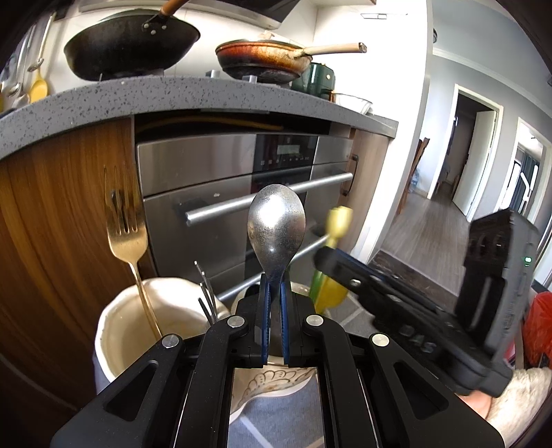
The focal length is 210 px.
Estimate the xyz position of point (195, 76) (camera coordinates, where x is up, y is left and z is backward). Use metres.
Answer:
(0.181, 0.096, -0.193)

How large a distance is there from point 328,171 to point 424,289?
1.08 m

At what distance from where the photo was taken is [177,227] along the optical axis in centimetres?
31.3

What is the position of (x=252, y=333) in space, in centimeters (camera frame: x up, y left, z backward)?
(-4.2, 0.9, -7.7)

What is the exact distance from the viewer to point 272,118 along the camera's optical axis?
1.563ft

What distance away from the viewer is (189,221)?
0.899 feet

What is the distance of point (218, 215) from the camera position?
12.17 inches

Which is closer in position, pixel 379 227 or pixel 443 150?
pixel 379 227

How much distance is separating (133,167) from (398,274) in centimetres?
140.4

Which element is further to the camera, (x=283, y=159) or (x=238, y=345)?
(x=283, y=159)

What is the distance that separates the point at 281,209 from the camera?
10.1cm

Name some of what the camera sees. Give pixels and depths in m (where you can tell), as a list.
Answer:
- cream ceramic crock [120,324]: 0.092 m
- gold-toned fork [126,220]
- stainless steel oven [241,179]: 0.367 m
- dull silver metal spoon [276,224]: 0.101 m
- speckled grey countertop [172,100]: 0.190 m
- stained frying pan [262,58]: 0.451 m

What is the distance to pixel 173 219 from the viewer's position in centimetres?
30.2

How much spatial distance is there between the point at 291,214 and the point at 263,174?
316 millimetres

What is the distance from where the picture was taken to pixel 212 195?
1.105 ft

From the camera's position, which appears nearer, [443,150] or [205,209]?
[205,209]

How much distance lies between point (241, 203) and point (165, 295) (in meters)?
0.23

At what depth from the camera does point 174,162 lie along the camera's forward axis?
0.855ft
